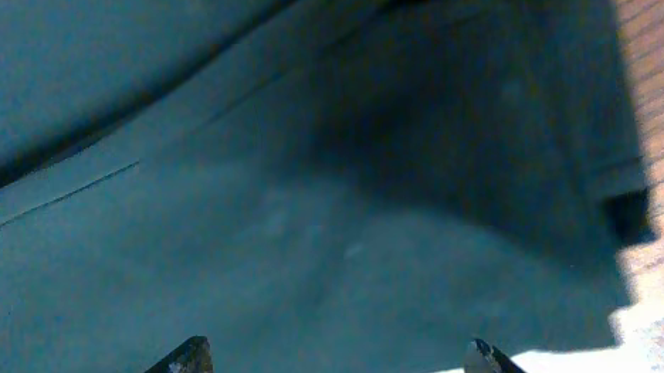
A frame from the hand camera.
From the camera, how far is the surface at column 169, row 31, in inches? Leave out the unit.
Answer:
6.3
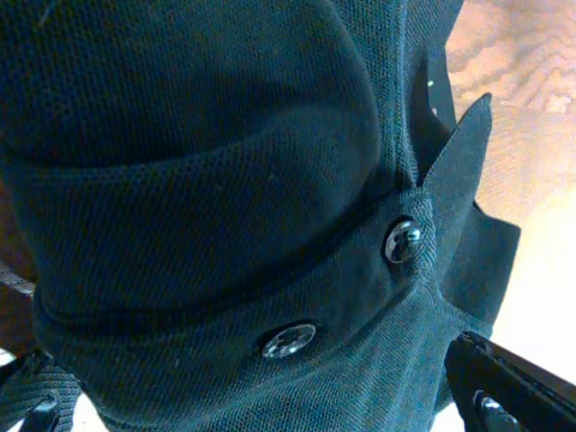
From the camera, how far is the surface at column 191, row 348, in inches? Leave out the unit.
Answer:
2.6
